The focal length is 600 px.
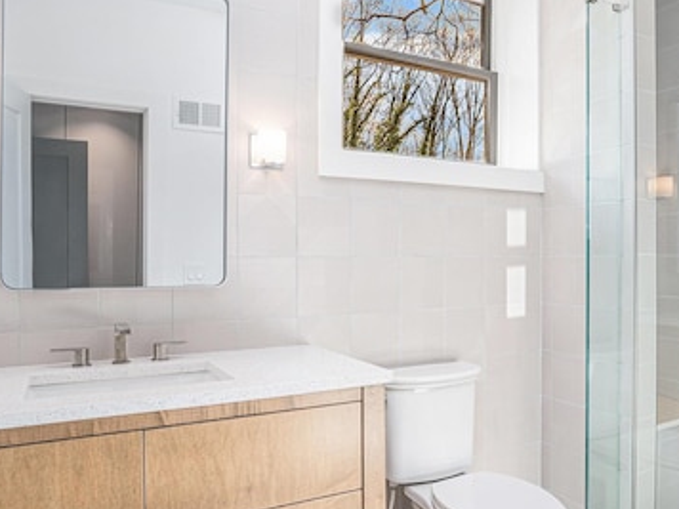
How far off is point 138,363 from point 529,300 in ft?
5.12

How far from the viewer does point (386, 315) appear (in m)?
2.23

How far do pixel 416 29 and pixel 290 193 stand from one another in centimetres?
114

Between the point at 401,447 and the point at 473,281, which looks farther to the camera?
the point at 473,281

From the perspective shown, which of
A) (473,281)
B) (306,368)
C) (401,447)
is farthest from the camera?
(473,281)

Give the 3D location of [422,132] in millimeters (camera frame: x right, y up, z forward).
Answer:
(376, 544, 2664)

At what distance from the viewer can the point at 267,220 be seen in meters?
2.04

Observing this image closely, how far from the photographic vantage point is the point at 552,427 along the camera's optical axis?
8.13 feet

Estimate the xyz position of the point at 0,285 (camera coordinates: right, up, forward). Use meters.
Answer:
(-0.90, -0.08, 1.74)

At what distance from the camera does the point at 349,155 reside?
84.5 inches

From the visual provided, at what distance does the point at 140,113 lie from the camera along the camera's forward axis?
1.87m

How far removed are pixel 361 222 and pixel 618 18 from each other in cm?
121

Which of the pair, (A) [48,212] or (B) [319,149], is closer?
(A) [48,212]

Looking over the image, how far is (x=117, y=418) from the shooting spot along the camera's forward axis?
52.9 inches

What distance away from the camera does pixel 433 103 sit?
106 inches

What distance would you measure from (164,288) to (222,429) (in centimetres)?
61

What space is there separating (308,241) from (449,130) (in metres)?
1.00

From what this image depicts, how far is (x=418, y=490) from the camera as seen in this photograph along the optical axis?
1971mm

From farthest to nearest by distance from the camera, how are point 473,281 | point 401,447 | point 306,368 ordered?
point 473,281, point 401,447, point 306,368

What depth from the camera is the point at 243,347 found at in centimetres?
200

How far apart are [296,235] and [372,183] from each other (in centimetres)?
35

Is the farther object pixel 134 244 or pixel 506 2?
pixel 506 2

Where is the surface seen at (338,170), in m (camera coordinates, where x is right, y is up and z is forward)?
(0.00, 0.29, 2.12)
